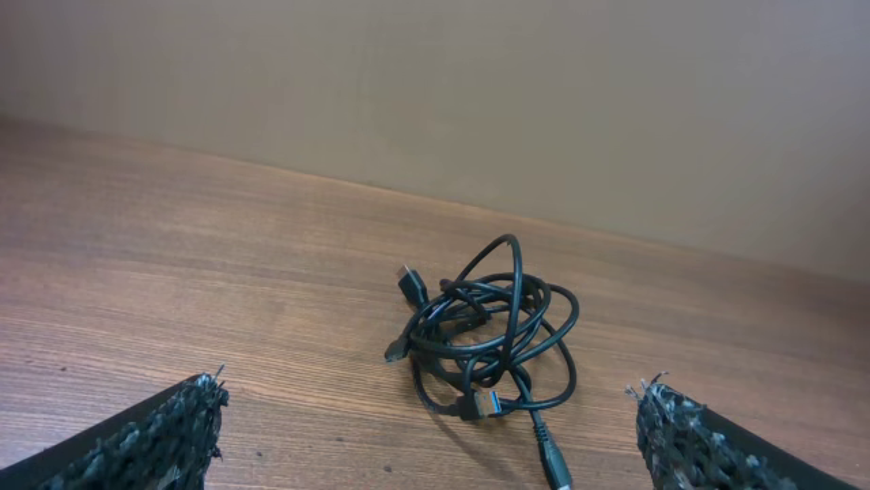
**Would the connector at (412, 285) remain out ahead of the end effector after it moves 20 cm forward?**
Yes

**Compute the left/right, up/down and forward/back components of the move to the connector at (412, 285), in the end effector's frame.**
Left by 2.1 cm; down by 13.3 cm; forward by 26.9 cm

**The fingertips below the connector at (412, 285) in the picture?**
Yes

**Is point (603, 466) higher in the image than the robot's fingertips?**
No

